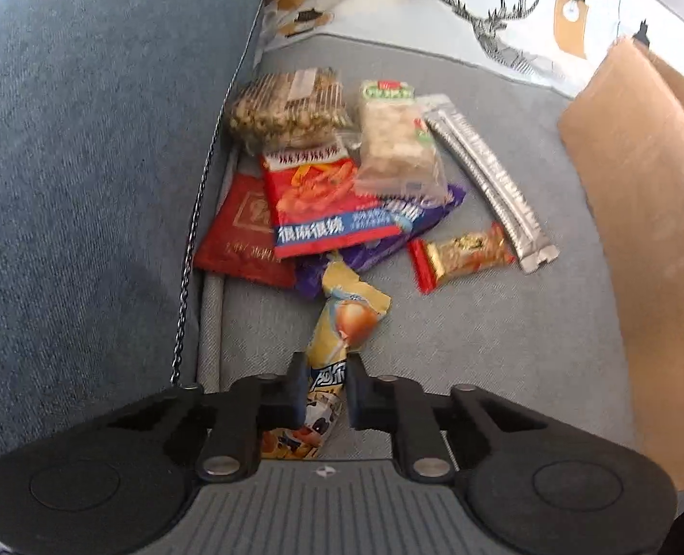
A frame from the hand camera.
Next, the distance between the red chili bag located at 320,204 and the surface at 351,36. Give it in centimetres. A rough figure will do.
22 cm

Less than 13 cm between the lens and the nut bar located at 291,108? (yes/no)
No

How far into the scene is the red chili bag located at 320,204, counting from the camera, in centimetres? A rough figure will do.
19 cm

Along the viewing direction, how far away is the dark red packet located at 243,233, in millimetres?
191 mm

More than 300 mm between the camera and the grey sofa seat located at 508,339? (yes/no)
No

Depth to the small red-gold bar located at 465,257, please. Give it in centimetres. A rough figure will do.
21 cm

